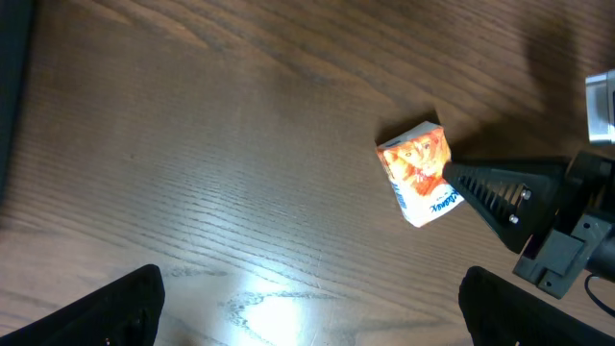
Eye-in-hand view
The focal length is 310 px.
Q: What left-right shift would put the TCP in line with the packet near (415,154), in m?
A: Roughly 0.08 m to the right for the packet near (415,154).
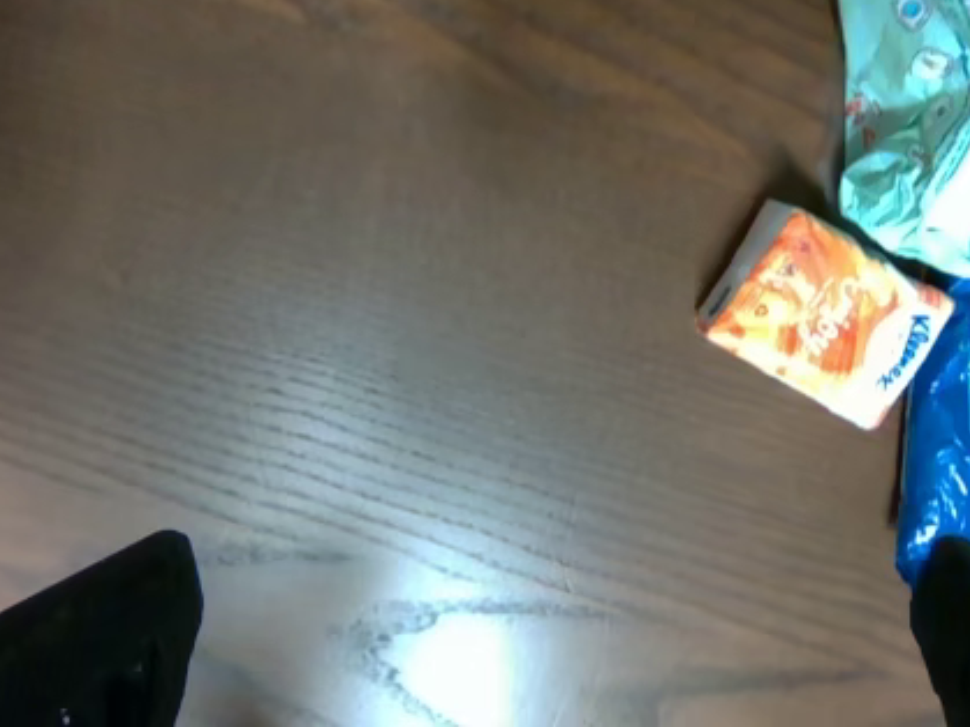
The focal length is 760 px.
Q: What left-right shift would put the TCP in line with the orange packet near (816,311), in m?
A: Roughly 0.09 m to the right for the orange packet near (816,311).
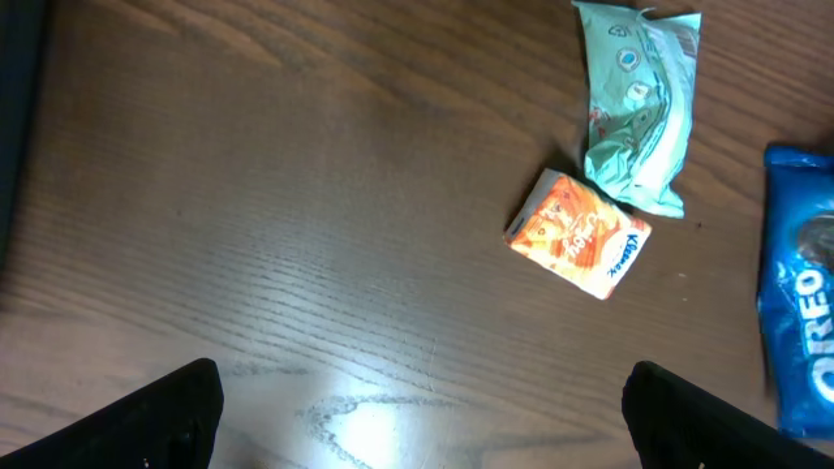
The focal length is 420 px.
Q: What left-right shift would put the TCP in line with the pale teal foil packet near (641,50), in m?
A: Roughly 0.12 m to the right for the pale teal foil packet near (641,50).
